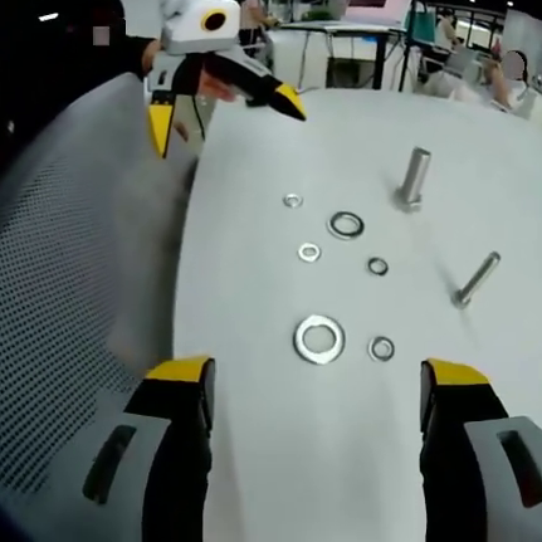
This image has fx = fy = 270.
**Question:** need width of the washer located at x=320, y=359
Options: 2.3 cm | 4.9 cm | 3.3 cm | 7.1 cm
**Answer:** 3.3 cm

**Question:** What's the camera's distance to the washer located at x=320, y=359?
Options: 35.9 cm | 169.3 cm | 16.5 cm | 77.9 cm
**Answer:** 16.5 cm

